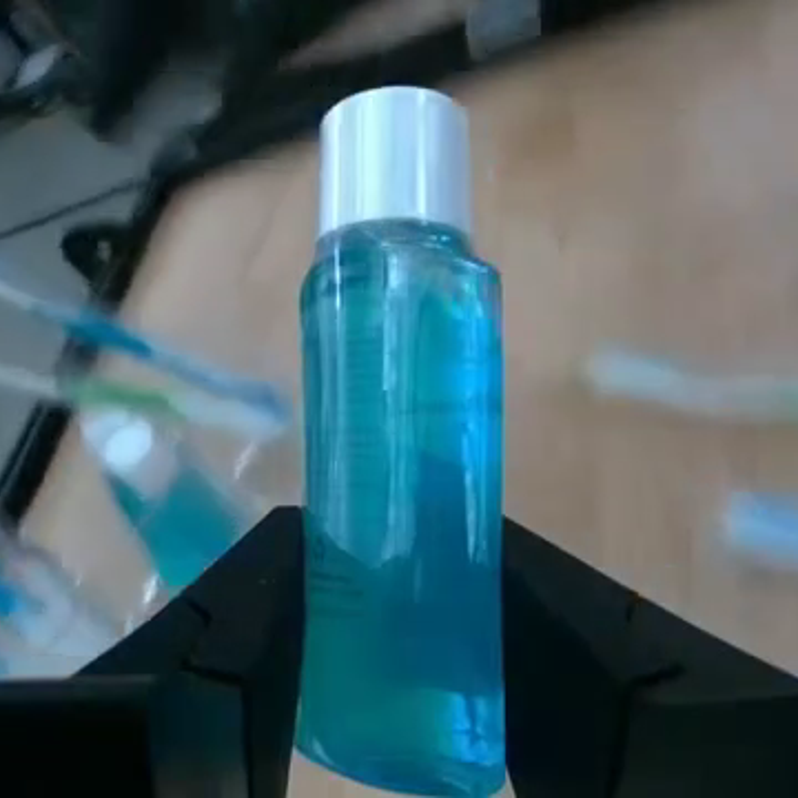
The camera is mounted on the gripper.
The width across the white cap works out to 2.0 centimetres.
Measured from the camera, the white cap is 9.3 centimetres away.
